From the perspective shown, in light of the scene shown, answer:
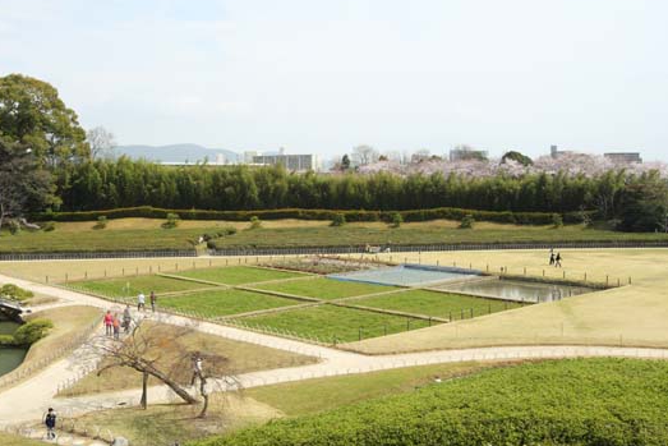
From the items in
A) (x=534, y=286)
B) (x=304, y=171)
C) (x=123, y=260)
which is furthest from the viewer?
(x=304, y=171)

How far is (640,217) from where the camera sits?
6741cm

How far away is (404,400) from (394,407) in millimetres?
698

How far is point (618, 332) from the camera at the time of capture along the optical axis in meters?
30.2

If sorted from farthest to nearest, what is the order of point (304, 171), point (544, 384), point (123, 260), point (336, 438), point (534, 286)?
1. point (304, 171)
2. point (123, 260)
3. point (534, 286)
4. point (544, 384)
5. point (336, 438)

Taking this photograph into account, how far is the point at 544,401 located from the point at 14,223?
5957 cm

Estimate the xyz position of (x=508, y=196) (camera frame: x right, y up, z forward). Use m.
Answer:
(17.69, 2.75, 75.50)

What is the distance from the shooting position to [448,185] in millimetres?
76644

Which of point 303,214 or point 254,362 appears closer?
point 254,362

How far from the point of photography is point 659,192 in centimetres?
6790

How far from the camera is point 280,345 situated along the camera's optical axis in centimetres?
2809

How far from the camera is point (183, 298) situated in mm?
38754

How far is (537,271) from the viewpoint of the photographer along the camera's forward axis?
158 ft

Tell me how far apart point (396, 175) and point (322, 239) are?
21.4 m

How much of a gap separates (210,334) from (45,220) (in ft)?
146

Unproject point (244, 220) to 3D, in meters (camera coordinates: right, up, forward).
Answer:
(-9.02, 0.25, 71.64)

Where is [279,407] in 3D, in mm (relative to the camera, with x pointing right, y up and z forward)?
(-1612, -5274, 20758)

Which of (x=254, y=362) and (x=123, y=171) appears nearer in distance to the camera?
(x=254, y=362)

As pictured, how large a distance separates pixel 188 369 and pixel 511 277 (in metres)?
29.5

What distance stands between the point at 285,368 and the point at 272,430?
29.2 ft

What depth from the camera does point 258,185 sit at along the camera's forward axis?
7449 centimetres

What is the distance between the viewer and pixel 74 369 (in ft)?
81.2

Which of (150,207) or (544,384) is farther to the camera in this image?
(150,207)
